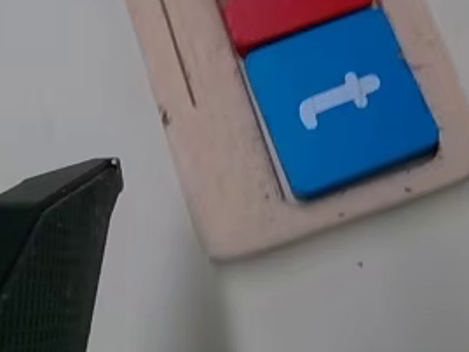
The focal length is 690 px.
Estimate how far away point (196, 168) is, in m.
0.14
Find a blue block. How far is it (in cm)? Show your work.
Location: (337, 93)
Opposite edges: (314, 29), (370, 174)
Size in pixels = sqrt((370 - 314)**2 + (174 - 29)**2) = 155 px
Actual size ~ 3.2 cm
Distance from the camera = focal length * actual size / size in pixels = 690 * 3.2 / 155 = 14.2 cm
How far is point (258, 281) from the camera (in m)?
0.14
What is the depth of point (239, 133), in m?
0.14
